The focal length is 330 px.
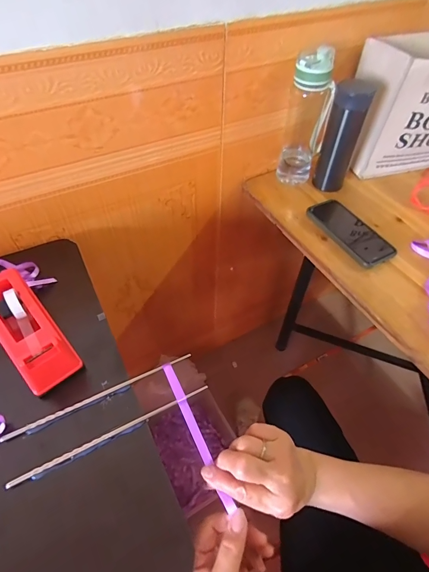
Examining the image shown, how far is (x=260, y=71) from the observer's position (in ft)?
1.868

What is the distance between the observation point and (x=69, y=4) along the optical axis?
1.002 m

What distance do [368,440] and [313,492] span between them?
1310mm

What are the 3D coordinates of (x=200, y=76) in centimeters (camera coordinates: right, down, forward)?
(-2.1, -33.0, 52.4)

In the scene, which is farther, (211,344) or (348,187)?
(211,344)

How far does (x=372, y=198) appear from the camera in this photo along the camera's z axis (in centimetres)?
68.3

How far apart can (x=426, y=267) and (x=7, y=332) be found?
0.631 meters

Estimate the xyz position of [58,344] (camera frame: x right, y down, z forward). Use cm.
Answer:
(-17.6, 6.6, 37.8)

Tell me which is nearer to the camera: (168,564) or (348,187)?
(168,564)

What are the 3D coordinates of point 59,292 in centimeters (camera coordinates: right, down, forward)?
(-23.4, 0.9, 50.4)

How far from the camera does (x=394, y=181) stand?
72.1 cm

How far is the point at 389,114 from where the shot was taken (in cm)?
62.6

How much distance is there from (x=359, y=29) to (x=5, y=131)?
0.621 metres

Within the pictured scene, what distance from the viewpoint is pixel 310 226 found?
2.061 ft

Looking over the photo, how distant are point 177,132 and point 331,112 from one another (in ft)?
0.928

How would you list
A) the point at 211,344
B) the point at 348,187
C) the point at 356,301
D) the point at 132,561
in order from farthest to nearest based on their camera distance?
the point at 211,344 → the point at 348,187 → the point at 356,301 → the point at 132,561

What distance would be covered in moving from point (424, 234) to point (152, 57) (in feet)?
1.850

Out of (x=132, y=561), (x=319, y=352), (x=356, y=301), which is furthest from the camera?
(x=319, y=352)

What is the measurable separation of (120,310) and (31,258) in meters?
0.313

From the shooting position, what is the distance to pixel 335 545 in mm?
562

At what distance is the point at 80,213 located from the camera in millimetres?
587

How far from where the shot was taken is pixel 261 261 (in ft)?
3.757

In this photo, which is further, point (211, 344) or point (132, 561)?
point (211, 344)
